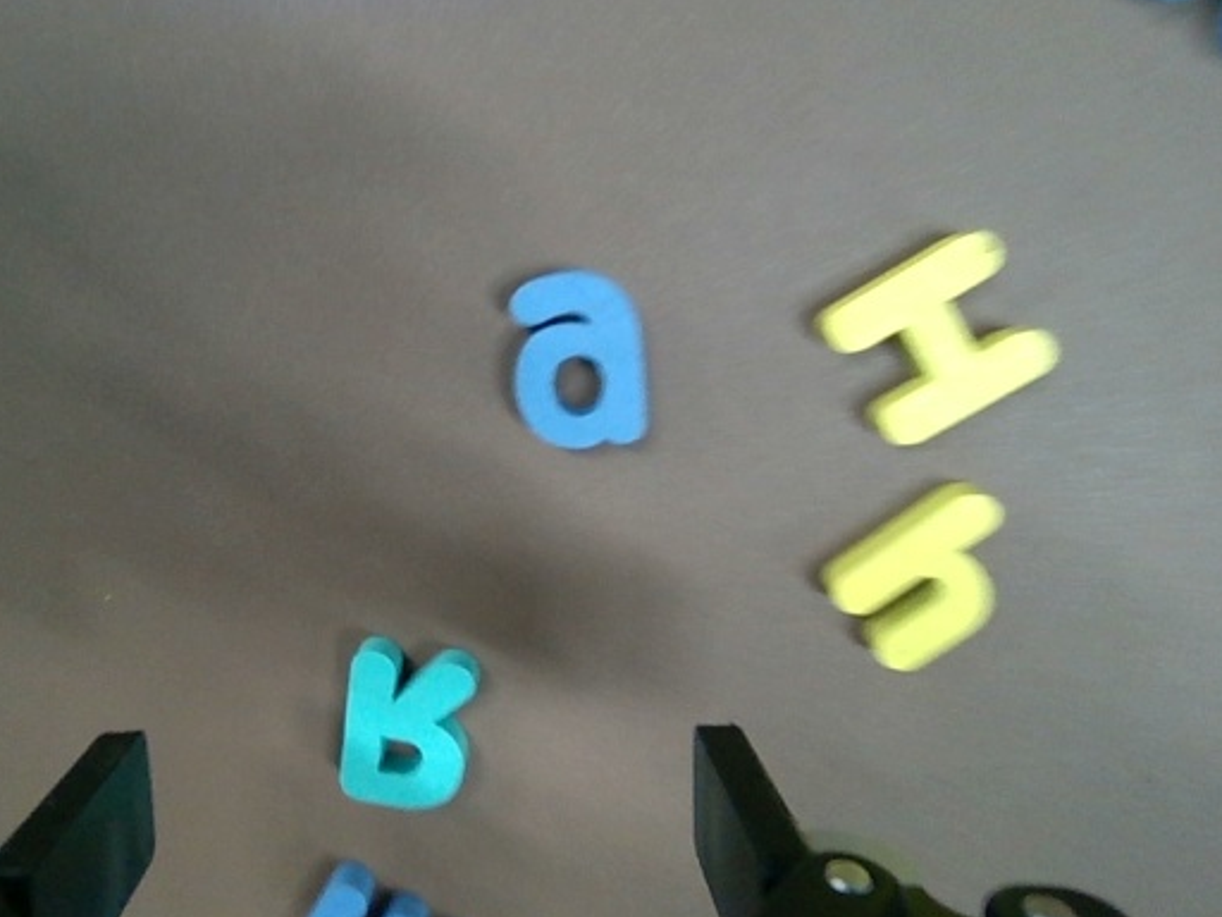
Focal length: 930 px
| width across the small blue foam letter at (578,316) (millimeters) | 24 |
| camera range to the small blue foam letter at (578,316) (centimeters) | 17.6 |
